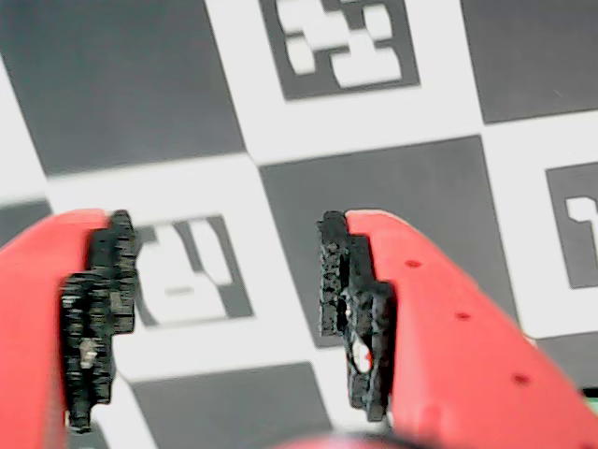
Question: If I'm looking through this camera, how far away is the spot at column 290, row 119?
Answer: 8.0 inches

Question: For this image, determine the depth of the spot at column 532, row 153.
Answer: 7.6 inches

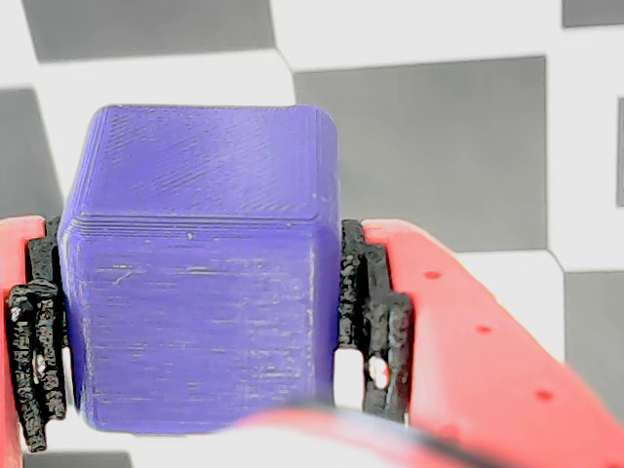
Question: If I'm looking through this camera, how far away is the spot at column 170, row 432?
Answer: 4.2 inches

Question: For this image, determine the depth of the spot at column 499, row 162.
Answer: 7.4 inches

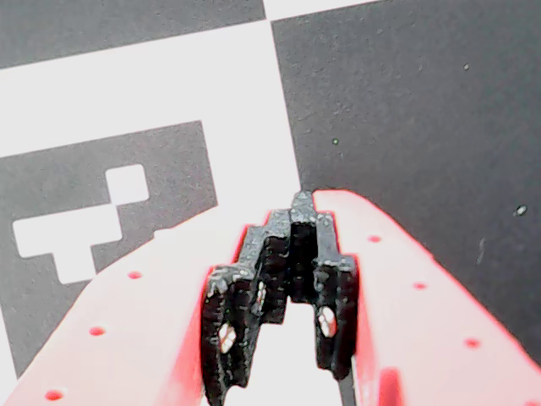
Question: If I'm looking through this camera, how far away is the spot at column 306, row 82?
Answer: 3.5 inches

Question: For this image, determine the depth of the spot at column 398, row 117.
Answer: 3.5 inches

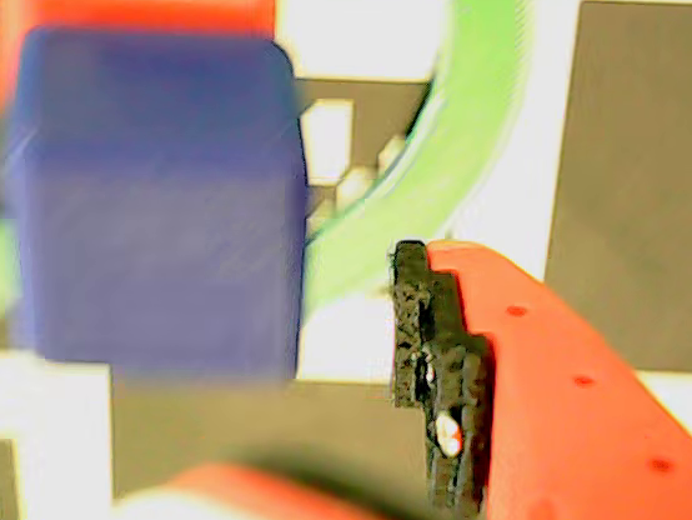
Question: If I'm looking through this camera, how far away is the spot at column 109, row 464?
Answer: 5.2 inches

Question: For this image, determine the depth of the spot at column 76, row 393.
Answer: 5.0 inches

